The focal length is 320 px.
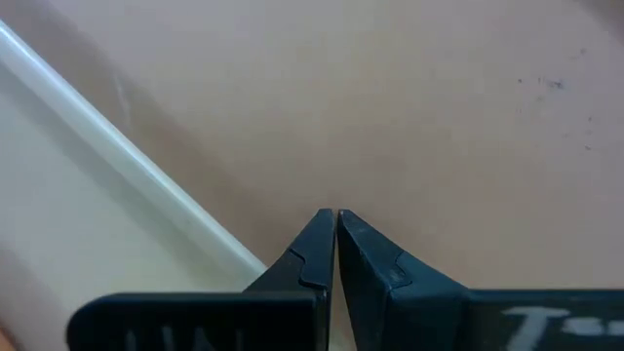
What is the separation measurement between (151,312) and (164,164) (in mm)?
98

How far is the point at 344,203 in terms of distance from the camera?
11.0cm

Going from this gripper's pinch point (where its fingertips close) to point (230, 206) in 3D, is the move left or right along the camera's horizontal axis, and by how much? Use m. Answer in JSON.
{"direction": "left", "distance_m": 0.040}

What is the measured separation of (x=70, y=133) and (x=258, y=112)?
3.08 inches

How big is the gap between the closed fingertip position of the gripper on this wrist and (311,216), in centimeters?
1.1

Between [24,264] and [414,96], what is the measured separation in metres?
0.173

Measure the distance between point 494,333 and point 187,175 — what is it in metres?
0.109

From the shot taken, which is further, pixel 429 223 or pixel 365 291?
pixel 429 223

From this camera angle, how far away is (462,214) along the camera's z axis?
105 millimetres

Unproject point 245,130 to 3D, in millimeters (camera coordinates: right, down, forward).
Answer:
(-23, -16, 111)

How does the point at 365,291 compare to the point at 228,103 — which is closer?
the point at 365,291

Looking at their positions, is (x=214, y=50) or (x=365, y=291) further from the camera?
(x=214, y=50)

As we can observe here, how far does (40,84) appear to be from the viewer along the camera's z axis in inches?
4.83

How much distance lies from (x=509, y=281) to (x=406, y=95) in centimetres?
7.6

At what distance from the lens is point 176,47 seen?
11.3 cm

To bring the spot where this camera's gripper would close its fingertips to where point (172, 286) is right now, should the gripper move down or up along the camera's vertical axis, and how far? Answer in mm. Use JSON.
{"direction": "down", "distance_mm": 26}

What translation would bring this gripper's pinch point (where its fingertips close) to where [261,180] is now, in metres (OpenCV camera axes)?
(-0.028, -0.016, 0.005)

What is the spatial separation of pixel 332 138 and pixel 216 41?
0.053 m

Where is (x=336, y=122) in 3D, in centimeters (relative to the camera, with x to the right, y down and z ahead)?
(0.9, -1.7, 10.5)

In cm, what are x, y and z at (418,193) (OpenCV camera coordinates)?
(3.6, 0.6, 10.5)

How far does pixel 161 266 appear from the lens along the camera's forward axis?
12.4cm

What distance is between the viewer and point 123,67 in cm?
11.9

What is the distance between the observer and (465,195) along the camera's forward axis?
0.340ft

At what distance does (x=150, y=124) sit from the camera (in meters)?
0.119

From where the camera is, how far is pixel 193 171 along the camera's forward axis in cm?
11.9
